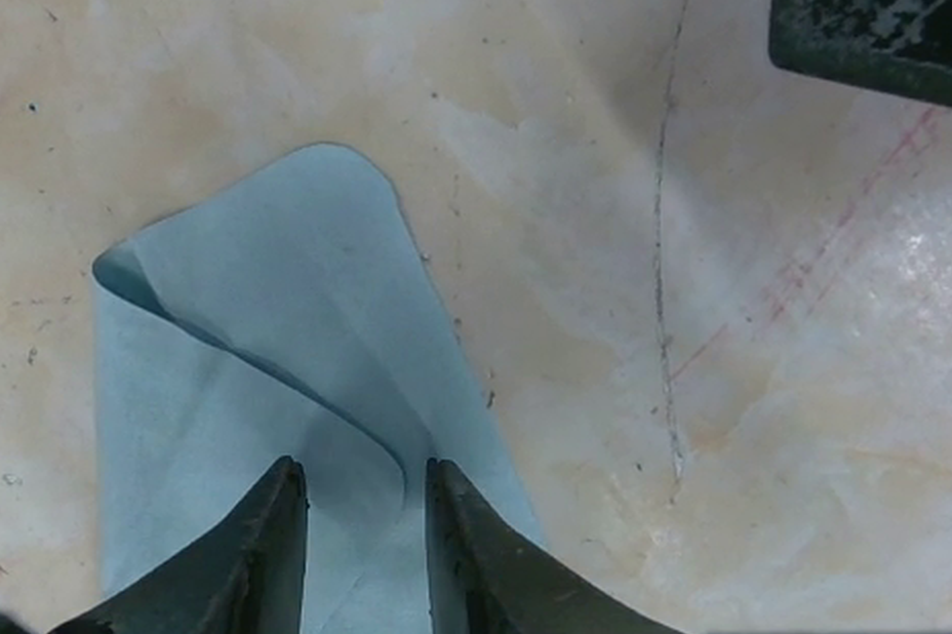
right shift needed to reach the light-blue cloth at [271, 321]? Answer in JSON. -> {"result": false}
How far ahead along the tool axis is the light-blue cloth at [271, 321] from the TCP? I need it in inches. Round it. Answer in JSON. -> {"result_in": 1}
